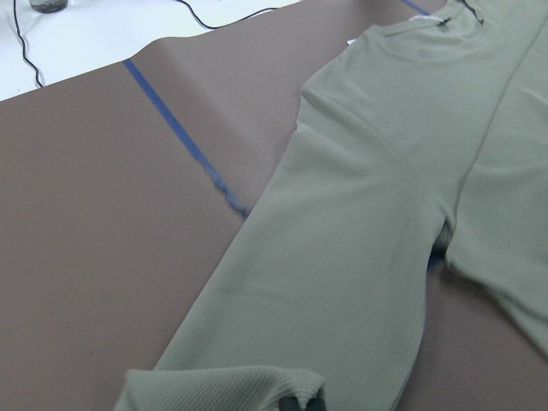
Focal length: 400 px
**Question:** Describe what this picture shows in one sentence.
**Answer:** A pale green ribbed long-sleeved shirt lies spread out on a brown surface marked with strips of blue tape, with a white area and thin dark cables behind it.

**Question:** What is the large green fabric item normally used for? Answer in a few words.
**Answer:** Wearing on the upper body

**Question:** Hey, which is nearer the camera, the point located at (223, 385) or point (386, 84)?
**Answer:** the point located at (223, 385)

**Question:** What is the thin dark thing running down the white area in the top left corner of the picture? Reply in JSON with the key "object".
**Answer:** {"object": "cable"}

